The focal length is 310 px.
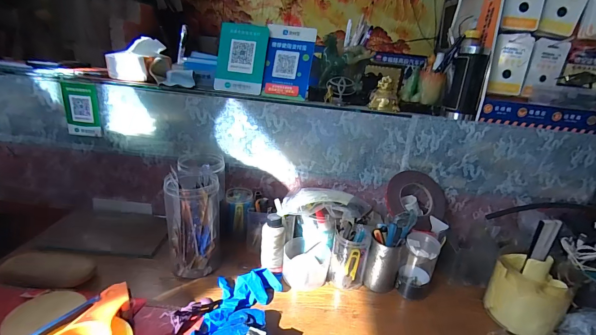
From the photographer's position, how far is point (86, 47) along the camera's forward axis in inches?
62.60

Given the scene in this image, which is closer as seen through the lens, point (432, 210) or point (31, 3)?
point (432, 210)

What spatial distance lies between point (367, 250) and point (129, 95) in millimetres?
620

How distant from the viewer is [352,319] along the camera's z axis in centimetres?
55.3

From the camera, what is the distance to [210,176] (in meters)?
0.634

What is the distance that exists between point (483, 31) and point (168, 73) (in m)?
0.742

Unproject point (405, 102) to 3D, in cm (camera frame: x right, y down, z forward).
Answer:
(25.4, -15.3, 72.6)

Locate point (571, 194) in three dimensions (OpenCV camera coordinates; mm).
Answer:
(644, 64, 700)

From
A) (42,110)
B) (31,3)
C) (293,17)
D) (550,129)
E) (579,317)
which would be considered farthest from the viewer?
(293,17)

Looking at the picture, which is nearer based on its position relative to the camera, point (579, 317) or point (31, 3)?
point (579, 317)

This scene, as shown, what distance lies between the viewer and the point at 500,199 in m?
0.716

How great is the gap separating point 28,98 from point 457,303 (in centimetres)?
103.5

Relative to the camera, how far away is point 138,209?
80.3 cm

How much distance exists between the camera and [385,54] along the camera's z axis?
2234mm

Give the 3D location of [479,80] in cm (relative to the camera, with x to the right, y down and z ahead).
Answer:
(40.1, -19.1, 67.0)

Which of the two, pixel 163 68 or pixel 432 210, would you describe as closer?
pixel 432 210

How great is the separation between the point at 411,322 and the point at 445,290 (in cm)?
12.8

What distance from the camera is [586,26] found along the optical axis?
0.668 metres

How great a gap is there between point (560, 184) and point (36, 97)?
48.32 inches

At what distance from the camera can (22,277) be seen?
54.7 centimetres

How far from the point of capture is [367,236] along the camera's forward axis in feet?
2.001

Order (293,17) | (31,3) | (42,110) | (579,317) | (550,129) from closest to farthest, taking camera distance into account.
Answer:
1. (579,317)
2. (550,129)
3. (42,110)
4. (31,3)
5. (293,17)

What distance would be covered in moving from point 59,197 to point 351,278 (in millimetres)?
726
